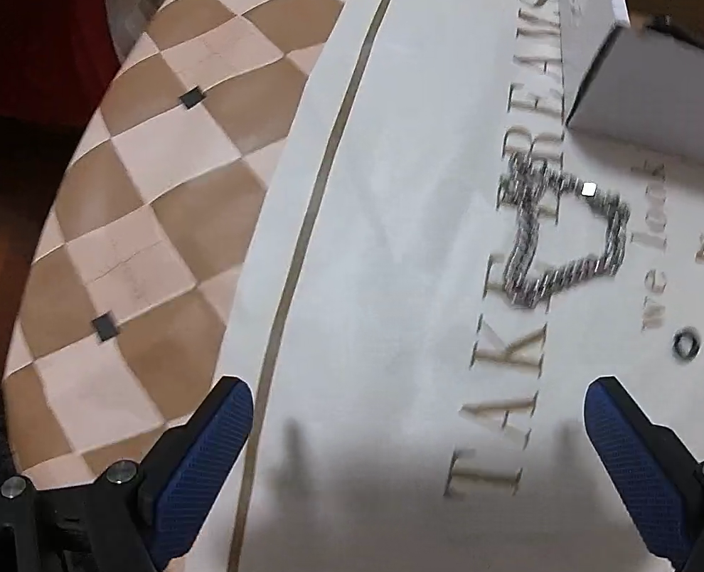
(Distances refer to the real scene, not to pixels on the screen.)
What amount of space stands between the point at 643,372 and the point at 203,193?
0.205 meters

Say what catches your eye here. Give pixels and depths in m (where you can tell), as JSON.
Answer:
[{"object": "chunky silver chain", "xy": [526, 237]}, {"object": "round table", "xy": [143, 171], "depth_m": 0.193}]

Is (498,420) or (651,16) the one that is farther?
(651,16)

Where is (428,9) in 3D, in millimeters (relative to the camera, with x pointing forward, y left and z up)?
(199, -37, 149)

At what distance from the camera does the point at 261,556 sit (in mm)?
148

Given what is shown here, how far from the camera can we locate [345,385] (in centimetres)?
16.0

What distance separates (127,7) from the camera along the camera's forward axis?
0.999 ft

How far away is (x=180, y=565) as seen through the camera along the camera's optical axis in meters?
0.150

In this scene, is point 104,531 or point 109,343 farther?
point 109,343

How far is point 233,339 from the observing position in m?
0.169

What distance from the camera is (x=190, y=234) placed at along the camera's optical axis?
0.596ft

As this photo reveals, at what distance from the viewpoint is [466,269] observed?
0.542ft

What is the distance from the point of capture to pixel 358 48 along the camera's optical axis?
19.6 cm

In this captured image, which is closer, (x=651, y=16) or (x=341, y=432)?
(x=341, y=432)

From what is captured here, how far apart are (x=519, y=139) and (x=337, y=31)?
11.1 centimetres

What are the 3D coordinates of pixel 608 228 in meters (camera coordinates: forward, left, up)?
(0.162, -0.109, 0.024)

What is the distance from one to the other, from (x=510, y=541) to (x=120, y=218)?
21.9 cm

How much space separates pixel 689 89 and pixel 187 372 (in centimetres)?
23.4
